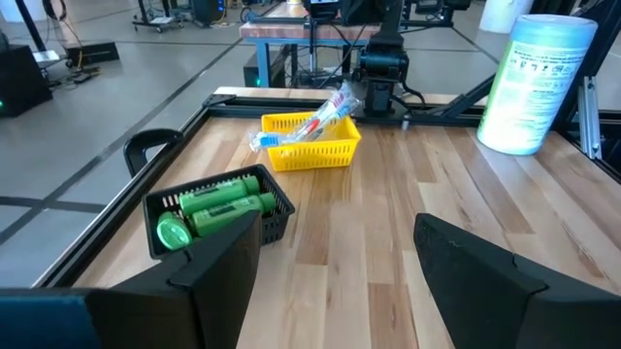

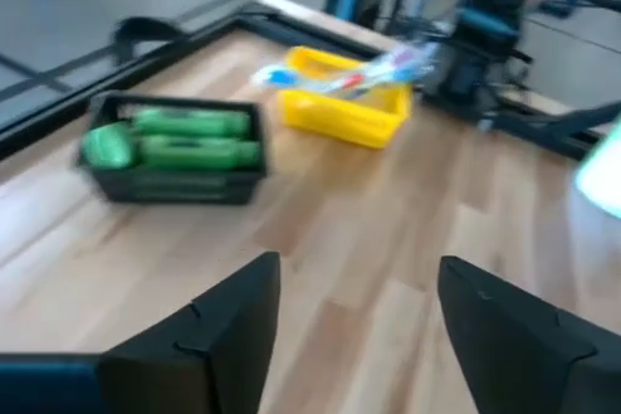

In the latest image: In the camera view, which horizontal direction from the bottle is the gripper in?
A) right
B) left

A

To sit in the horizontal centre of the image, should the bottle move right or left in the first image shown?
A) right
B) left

A

